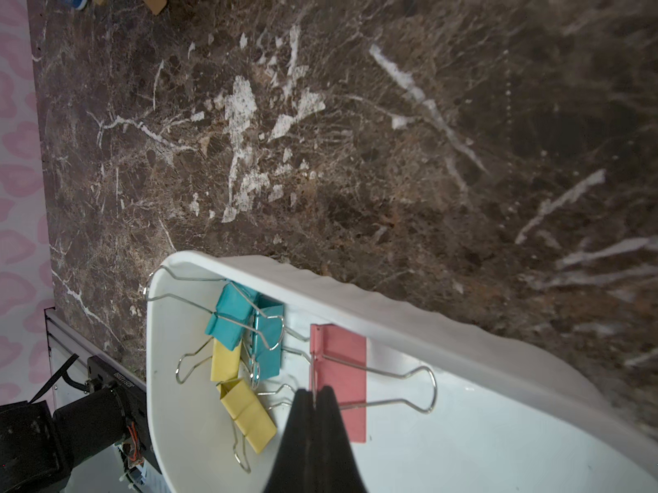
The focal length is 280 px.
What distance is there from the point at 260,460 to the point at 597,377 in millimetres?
207

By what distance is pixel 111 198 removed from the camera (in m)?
0.316

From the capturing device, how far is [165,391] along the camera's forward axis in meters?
0.181

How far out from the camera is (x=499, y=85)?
128mm

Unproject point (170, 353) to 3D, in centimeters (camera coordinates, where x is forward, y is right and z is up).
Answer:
(18.0, -10.9, -6.8)

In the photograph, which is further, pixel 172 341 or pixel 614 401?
pixel 172 341

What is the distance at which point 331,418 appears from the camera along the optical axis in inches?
3.05

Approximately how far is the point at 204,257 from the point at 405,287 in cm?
10.8

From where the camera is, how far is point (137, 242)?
0.967 feet

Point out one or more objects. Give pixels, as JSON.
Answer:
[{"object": "pink binder clip", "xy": [344, 383]}]

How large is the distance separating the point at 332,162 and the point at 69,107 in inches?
16.64

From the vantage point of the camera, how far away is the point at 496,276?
0.444 feet

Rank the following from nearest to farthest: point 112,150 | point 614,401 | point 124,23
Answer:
point 614,401
point 124,23
point 112,150

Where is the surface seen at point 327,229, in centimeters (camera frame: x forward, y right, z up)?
(17.6, -0.1, 1.0)

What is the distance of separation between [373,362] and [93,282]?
1.354ft

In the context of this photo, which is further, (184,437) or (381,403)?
(184,437)

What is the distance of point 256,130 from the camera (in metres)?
0.196

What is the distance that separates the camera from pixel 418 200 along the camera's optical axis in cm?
14.8
